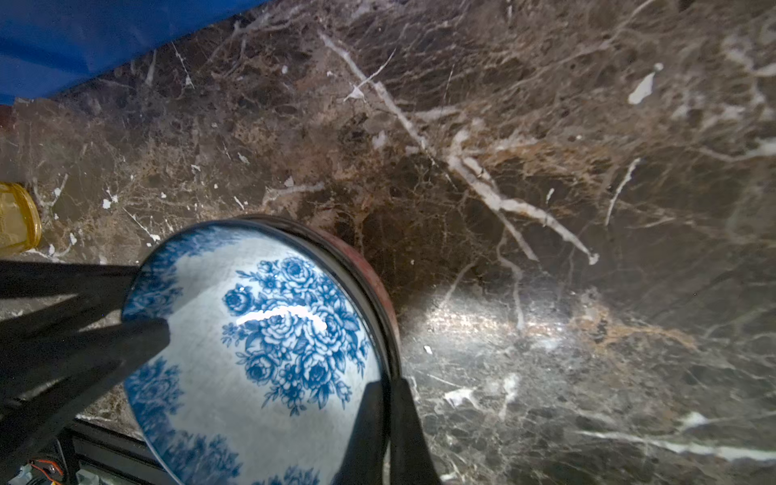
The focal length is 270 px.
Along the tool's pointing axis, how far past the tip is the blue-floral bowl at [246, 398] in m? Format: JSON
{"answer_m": 0.030}
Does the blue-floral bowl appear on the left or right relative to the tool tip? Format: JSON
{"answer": "left"}
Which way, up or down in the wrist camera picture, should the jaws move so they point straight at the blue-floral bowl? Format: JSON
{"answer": "down"}
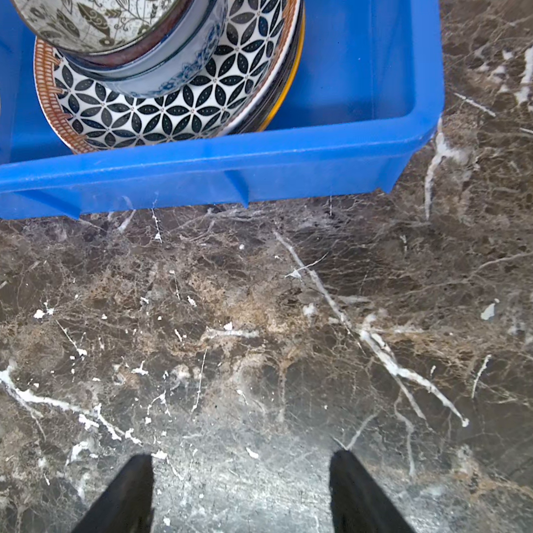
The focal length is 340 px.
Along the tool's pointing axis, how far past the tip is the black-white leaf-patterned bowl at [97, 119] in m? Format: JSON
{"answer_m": 0.224}
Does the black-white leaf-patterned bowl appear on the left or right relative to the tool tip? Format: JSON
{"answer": "left"}
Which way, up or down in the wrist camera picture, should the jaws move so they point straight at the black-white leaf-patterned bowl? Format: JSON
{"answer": "up"}
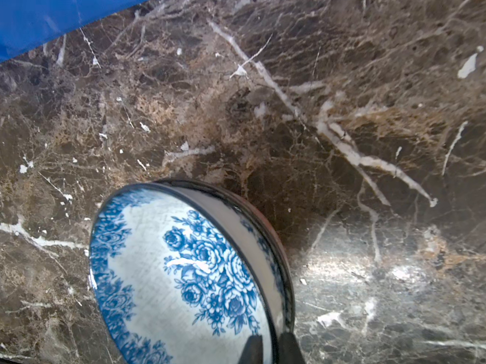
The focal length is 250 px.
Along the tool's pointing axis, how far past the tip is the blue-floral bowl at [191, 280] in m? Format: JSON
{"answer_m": 0.065}
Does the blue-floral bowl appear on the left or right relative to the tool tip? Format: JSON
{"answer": "left"}
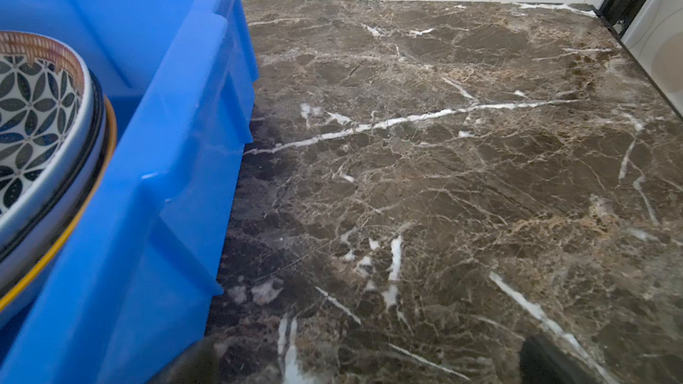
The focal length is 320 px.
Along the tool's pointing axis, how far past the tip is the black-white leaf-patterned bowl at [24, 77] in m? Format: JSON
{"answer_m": 0.143}
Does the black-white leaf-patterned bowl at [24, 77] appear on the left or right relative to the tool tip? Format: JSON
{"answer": "left"}
